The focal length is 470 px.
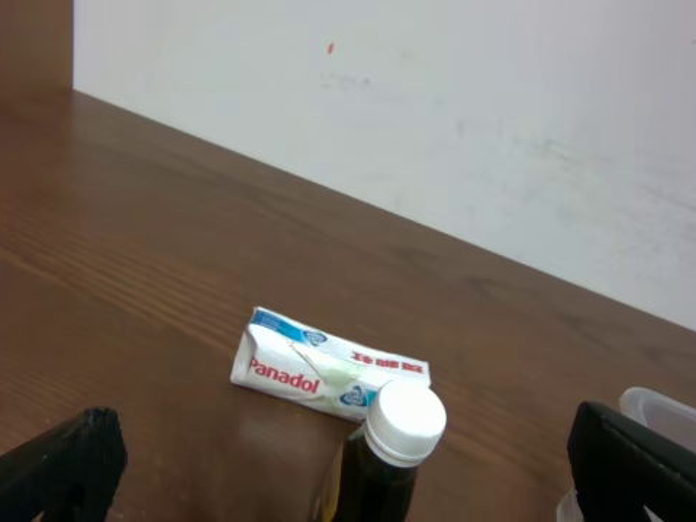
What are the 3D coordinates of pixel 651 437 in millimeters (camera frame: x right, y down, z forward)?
(49, 29, 77)

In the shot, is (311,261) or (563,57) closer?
(311,261)

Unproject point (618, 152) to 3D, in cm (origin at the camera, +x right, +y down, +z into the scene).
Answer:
(30.5, -12.2, 53.6)

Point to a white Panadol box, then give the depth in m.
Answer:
[321,367], 0.296 m

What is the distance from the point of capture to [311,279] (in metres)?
0.449

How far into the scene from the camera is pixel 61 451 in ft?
0.244

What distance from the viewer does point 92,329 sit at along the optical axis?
31.7 centimetres

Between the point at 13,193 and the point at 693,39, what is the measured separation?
0.675 meters

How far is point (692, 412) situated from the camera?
26.7 cm

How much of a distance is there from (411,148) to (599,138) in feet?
0.697

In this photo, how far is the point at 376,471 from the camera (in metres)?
0.187

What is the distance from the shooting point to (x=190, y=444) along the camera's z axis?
269 millimetres

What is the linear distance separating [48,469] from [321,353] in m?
0.228

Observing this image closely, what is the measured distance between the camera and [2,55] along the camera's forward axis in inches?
22.04

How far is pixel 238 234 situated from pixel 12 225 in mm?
194

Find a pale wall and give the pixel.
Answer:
(477, 102)

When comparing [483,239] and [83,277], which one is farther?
[483,239]

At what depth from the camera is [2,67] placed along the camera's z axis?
0.565 metres

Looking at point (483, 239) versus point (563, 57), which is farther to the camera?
point (483, 239)

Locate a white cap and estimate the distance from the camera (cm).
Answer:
[393, 450], 18.2 cm
